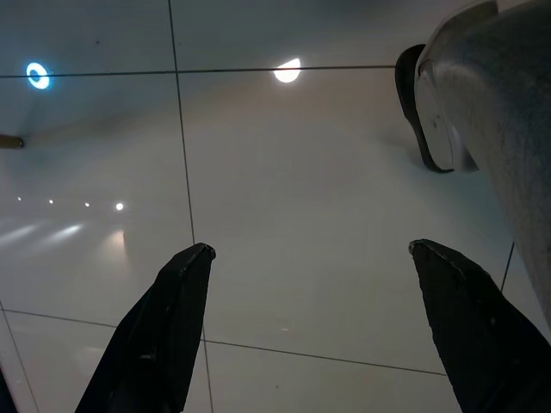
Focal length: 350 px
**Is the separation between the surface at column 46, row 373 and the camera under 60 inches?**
Yes.

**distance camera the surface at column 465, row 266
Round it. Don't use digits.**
Three inches.

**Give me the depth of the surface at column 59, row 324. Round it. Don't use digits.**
Thirty-five inches.

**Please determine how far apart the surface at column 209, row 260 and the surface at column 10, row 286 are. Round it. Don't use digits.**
Forty inches.

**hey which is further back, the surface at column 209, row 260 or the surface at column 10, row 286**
The surface at column 10, row 286.

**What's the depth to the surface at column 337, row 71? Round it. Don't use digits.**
Twenty-two inches.

